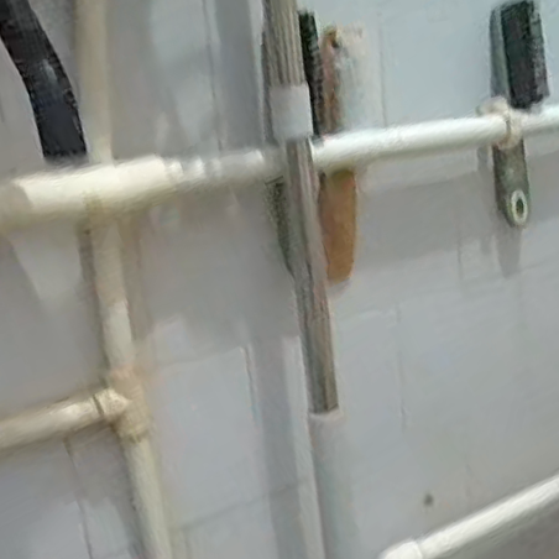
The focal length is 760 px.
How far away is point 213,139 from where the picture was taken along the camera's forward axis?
1.945 ft

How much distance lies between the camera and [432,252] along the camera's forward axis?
2.400 ft

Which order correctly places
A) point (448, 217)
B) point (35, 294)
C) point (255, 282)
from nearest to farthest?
1. point (35, 294)
2. point (255, 282)
3. point (448, 217)

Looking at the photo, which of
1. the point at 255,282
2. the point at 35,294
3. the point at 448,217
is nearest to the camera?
the point at 35,294

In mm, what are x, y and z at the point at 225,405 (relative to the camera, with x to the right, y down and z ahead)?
(-44, 107, 668)

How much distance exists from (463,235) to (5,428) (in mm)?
427

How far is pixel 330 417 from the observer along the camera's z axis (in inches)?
24.65

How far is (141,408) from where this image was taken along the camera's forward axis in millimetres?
606

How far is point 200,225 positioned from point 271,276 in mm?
73

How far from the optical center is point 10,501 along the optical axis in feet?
2.014

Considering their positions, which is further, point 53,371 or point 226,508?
point 226,508

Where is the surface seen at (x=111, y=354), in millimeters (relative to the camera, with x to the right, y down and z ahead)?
(-123, 55, 592)

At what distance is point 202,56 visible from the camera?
0.582 m

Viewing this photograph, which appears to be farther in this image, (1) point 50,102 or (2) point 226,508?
(2) point 226,508

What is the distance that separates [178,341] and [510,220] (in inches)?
13.38

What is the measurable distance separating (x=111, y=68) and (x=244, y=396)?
289mm

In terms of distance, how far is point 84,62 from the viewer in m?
0.535

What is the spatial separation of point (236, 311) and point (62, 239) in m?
0.150

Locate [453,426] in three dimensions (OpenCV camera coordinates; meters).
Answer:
(0.180, 0.152, 0.775)

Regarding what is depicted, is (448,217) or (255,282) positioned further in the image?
(448,217)

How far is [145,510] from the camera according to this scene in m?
0.643

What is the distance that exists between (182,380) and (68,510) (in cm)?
13.1

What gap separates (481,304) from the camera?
0.753 metres
